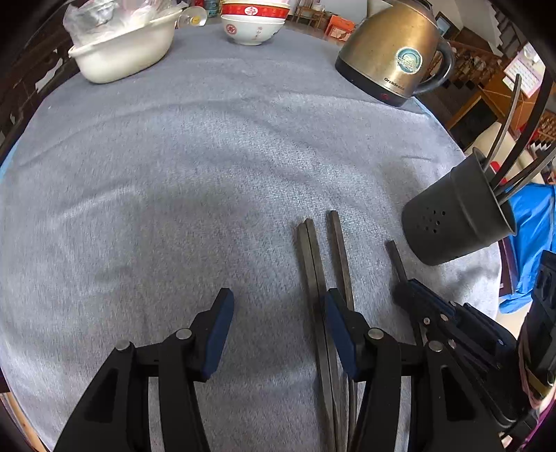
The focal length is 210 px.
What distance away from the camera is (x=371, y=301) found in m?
0.145

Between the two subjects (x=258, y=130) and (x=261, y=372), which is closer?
(x=261, y=372)

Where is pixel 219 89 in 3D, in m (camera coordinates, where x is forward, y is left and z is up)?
(0.189, 0.064, 0.166)

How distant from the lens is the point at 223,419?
95mm

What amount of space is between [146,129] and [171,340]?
0.592ft

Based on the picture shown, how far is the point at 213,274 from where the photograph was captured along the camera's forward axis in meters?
0.127

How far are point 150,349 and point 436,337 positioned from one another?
6.24 inches

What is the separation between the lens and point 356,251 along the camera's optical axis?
0.157 m

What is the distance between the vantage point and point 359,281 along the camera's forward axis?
149 mm

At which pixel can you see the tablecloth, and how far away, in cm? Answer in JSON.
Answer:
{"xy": [173, 181], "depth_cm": 14.1}

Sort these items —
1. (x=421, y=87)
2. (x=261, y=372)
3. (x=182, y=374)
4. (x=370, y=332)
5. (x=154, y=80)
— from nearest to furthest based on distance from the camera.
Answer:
(x=182, y=374), (x=370, y=332), (x=261, y=372), (x=154, y=80), (x=421, y=87)

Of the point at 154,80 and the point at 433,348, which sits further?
the point at 154,80

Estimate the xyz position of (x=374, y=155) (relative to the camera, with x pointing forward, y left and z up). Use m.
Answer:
(0.207, -0.108, 0.092)

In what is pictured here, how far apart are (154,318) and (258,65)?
319 millimetres

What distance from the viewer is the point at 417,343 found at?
13.8cm

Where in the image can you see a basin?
(121,52)

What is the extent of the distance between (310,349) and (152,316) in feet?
0.332

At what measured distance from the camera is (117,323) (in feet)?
0.325

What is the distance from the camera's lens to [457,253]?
14.0cm
